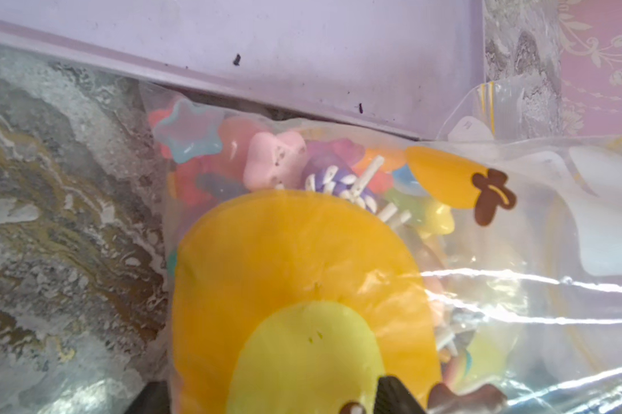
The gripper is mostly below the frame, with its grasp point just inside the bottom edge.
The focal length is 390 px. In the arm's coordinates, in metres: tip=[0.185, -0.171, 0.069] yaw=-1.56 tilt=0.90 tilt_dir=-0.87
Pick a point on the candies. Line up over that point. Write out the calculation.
Candies: at (266, 155)
Going straight down, the gripper lands at: (275, 396)
Gap right in the image ≈ 0.002 m
Gap up in the image ≈ 0.056 m
Image right, in the arm's axes = (cos(yaw), sin(yaw)) = (cos(-1.56), sin(-1.56)) = (0.011, -1.000)
Image up, in the arm's axes = (-sin(yaw), cos(yaw)) = (1.000, 0.011)
Move = gap right × image right + gap up × image up = 0.002 × (0.011, -1.000) + 0.056 × (1.000, 0.011) = (0.056, -0.001) m
Goal = tip + move = (0.185, -0.171) + (0.056, -0.001) = (0.241, -0.172) m
Length of the move = √(0.056² + (-0.001)²) = 0.056 m
Lined up before the move (within 0.02 m)? 0.056 ≥ 0.02, so no
